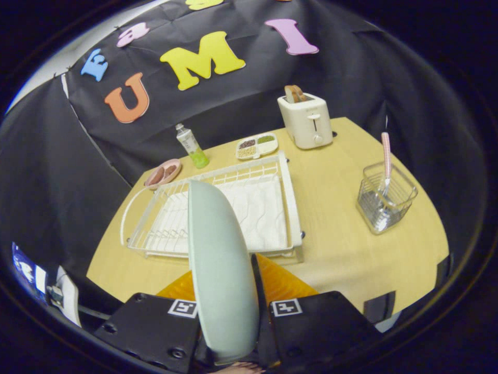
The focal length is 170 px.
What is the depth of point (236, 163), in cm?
61.5
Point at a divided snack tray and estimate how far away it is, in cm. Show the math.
Location: (257, 146)
Edges: (235, 152), (278, 141)
Size in the image = √((278 - 235)² + (152 - 141)²) = 44 px
Physical size ≈ 18.0 cm
Depth = focal length × physical size / size in the image = 170 × 18.0 / 44 = 69.5 cm
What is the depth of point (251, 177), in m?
0.49
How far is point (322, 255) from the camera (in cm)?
24.4
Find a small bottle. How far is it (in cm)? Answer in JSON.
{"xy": [191, 146], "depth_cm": 61.2}
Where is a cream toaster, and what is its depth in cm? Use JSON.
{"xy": [306, 120], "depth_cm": 41.8}
